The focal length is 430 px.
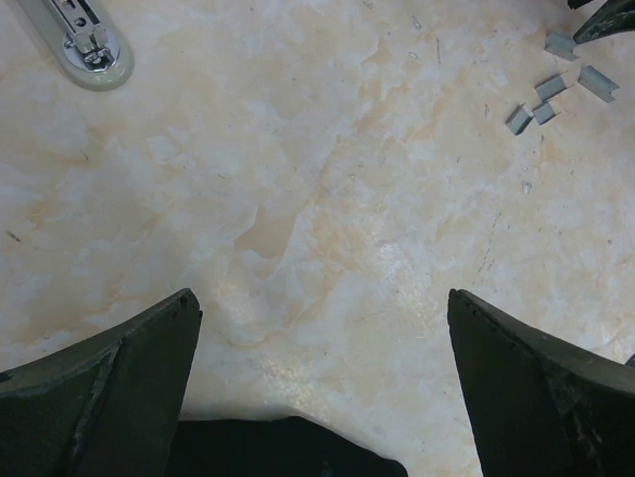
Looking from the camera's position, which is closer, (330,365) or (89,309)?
(89,309)

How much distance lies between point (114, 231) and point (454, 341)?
0.190 meters

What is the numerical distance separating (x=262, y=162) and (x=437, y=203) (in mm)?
125

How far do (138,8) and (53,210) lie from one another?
12.9 centimetres

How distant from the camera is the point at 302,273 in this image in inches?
10.43

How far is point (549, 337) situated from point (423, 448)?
21.3cm

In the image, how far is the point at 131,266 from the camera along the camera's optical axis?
238 millimetres

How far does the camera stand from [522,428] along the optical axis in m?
0.091

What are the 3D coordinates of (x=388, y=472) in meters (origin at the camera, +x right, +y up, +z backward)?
(0.044, -0.145, -0.258)

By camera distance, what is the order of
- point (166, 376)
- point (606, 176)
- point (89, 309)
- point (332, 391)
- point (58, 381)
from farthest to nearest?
1. point (606, 176)
2. point (332, 391)
3. point (89, 309)
4. point (166, 376)
5. point (58, 381)

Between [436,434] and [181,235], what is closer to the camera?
[181,235]

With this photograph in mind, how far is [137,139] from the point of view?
0.245m

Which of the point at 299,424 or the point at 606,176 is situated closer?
the point at 299,424

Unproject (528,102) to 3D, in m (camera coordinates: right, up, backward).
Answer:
(0.164, 0.105, -0.328)

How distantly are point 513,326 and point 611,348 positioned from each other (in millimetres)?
296

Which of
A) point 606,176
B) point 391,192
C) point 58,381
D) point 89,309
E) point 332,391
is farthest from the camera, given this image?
point 606,176

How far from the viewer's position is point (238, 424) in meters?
0.230

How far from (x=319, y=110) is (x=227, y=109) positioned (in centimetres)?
5.9

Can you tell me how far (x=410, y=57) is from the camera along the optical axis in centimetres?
30.2

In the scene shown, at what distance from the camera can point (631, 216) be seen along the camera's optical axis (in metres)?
0.347

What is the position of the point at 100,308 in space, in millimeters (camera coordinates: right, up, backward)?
(-119, -38, -231)

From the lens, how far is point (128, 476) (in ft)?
0.314

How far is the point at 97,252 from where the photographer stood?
23.3cm
